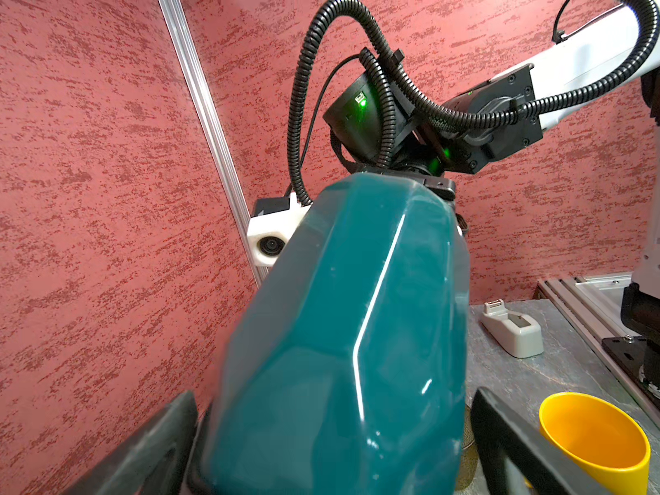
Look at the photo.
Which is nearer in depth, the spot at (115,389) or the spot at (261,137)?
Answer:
The spot at (115,389)
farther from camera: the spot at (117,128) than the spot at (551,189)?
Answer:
No
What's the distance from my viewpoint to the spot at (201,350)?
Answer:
61.2 cm
